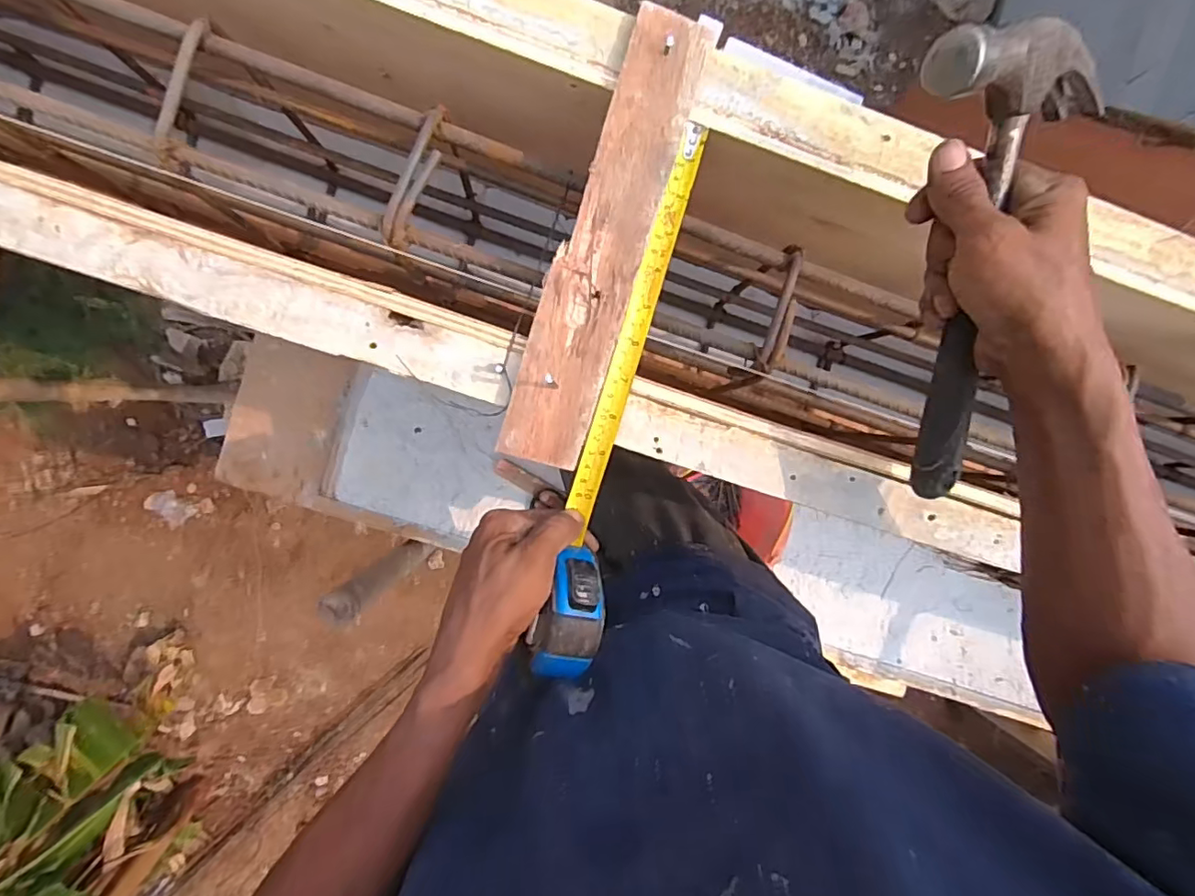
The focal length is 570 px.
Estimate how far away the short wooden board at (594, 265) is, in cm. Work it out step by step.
Opposite edges: (680, 14), (530, 462)
Physical size: about 30.5 cm
Size in the image = sqrt((680 - 530)^2 + (462 - 14)^2) = 472 px
Depth = focal length * physical size / size in the image = 570 * 30.5 / 472 = 36.8 cm
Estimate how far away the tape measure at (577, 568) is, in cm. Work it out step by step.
Opposite edges: (706, 129), (549, 677)
Physical size: about 37.4 cm
Size in the image = sqrt((706 - 549)^2 + (677 - 129)^2) = 570 px
Depth = focal length * physical size / size in the image = 570 * 37.4 / 570 = 37.4 cm
